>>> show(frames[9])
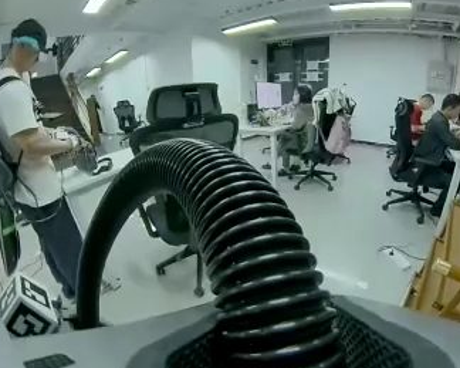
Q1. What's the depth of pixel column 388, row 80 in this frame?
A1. 3.70 meters

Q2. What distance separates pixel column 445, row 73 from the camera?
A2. 2.77 meters

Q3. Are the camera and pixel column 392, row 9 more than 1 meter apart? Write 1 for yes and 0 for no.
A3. 1

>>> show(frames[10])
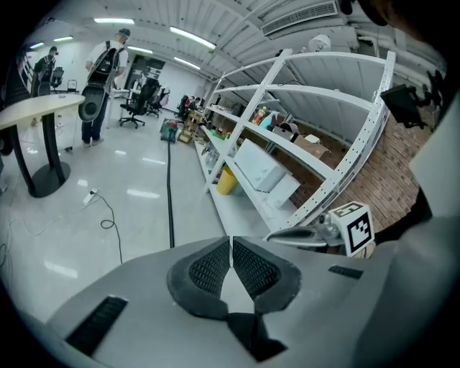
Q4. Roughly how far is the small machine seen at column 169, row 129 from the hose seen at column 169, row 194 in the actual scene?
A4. 1.69 meters

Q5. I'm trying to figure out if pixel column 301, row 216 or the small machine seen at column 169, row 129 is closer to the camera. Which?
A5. pixel column 301, row 216

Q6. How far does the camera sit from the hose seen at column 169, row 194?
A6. 1.13 meters

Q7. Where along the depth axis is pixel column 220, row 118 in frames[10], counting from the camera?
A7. 3.14 meters

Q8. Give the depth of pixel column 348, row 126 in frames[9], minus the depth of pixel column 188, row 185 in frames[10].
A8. 0.68 meters

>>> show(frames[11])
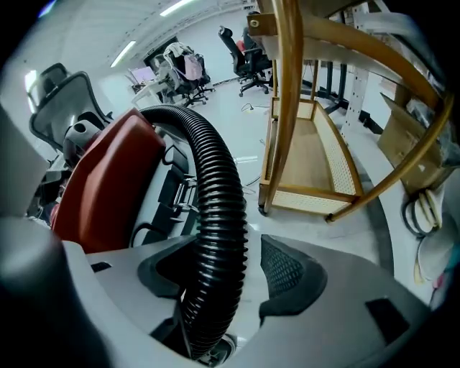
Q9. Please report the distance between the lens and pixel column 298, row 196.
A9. 0.26 meters

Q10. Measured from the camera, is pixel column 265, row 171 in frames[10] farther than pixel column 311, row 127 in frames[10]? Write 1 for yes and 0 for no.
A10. 0

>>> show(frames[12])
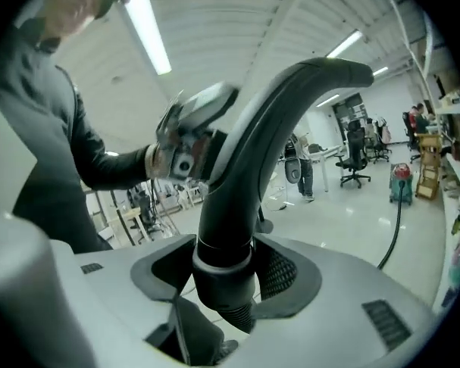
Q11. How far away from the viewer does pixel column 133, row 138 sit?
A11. 2.76 meters

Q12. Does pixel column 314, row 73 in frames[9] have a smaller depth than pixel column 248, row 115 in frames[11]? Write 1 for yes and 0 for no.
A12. 0

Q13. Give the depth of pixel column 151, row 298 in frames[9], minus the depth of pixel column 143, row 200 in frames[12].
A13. -0.94 meters

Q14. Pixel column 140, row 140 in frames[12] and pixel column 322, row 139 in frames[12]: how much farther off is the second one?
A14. 1.34 meters

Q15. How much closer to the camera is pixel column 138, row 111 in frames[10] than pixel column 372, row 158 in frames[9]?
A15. 1.79 meters

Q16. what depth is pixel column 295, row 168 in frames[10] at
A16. 1.21 meters

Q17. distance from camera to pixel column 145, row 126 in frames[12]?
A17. 2.52 meters

